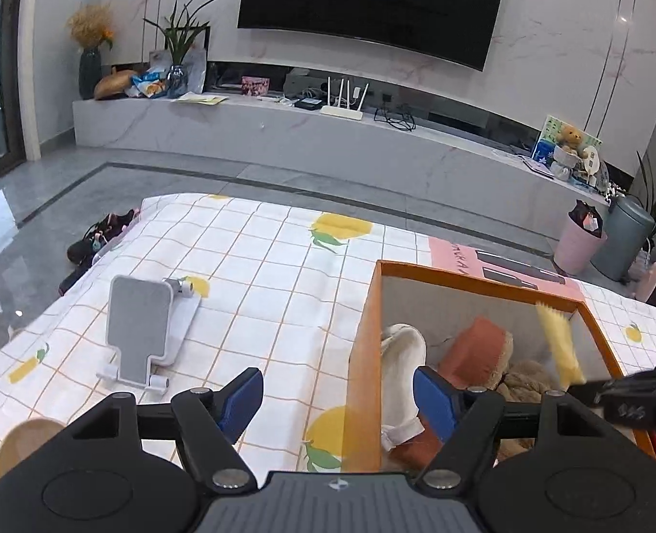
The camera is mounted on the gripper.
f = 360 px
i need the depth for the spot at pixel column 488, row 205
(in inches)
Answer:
Somewhere near 63.8 inches.
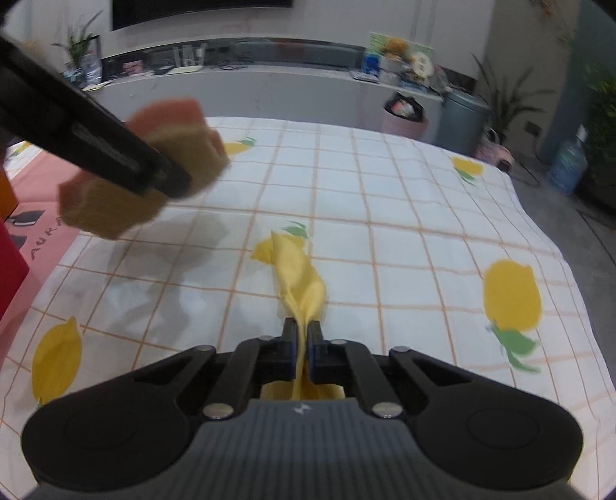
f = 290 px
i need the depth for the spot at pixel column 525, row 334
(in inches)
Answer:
Somewhere near 6.9 inches.
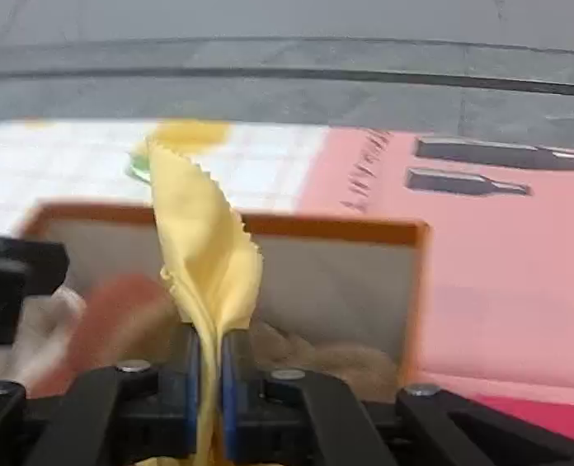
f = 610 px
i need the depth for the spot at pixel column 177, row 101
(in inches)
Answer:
Somewhere near 59.6 inches.
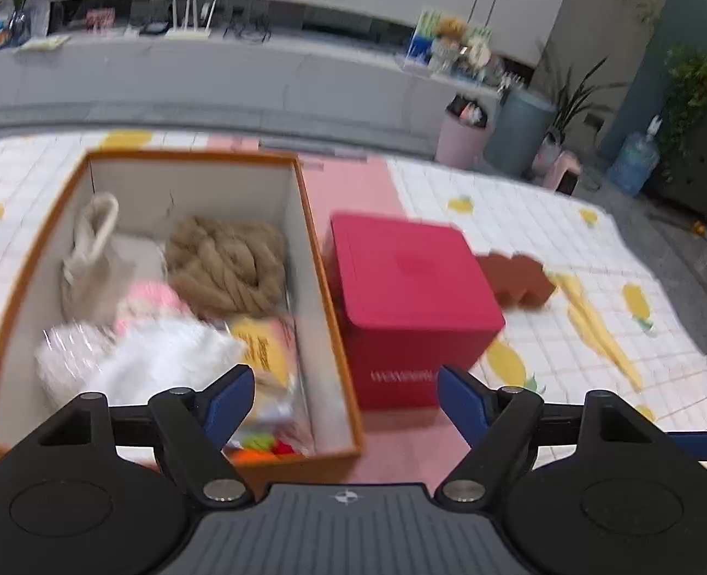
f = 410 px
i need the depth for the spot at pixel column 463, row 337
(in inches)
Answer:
Somewhere near 10.9 inches.
